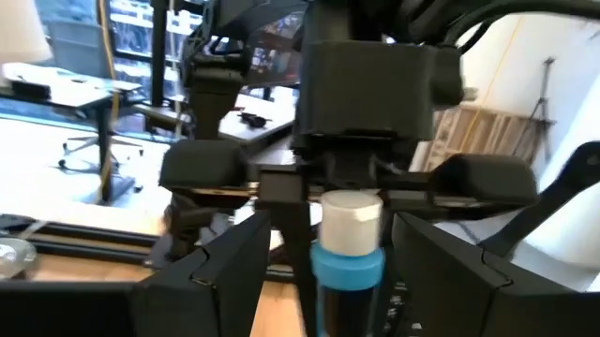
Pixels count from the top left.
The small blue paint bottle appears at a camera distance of 12.9 centimeters.
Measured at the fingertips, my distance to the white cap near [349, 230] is 1.9 centimeters.
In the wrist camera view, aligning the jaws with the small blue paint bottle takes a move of 0.9 centimeters to the right and 2.1 centimeters down.
